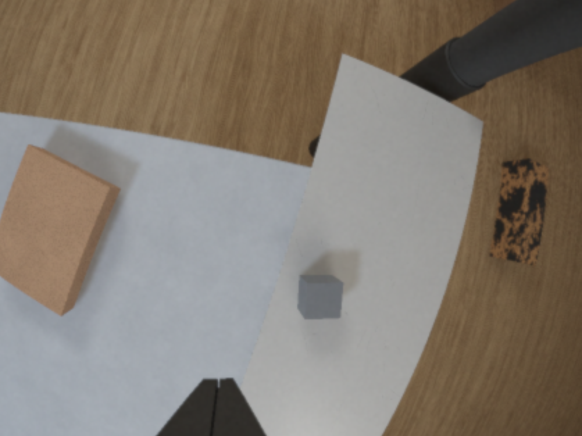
**camera to the block @ 320,296 distance pls**
That's 38.0 cm.

**how far away is the box @ 50,228 from the camera in this shot**
Roughly 32.4 cm from the viewpoint.

**What is the depth value of pixel 234,208?**
40.3 cm, roughly.

**From the camera's point of view, is pixel 232,339 more than 100 cm away? (yes/no)**
no

